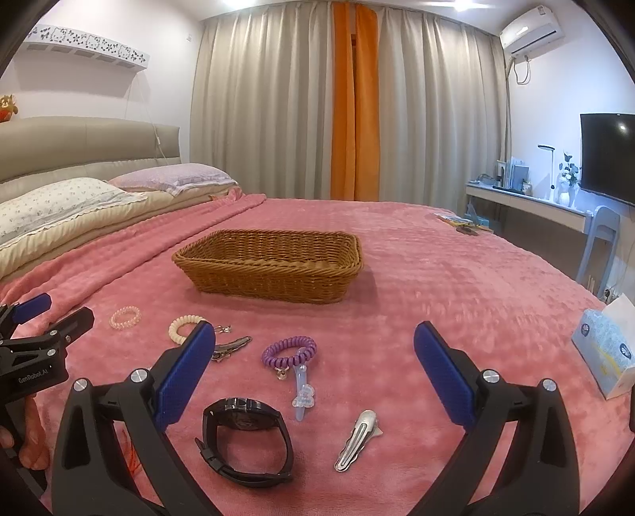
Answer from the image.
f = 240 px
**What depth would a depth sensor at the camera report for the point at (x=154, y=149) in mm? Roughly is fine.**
1301

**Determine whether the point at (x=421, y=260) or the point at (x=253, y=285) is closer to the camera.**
point at (x=253, y=285)

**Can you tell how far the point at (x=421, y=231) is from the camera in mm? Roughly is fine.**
765

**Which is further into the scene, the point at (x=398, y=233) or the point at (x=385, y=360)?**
point at (x=398, y=233)

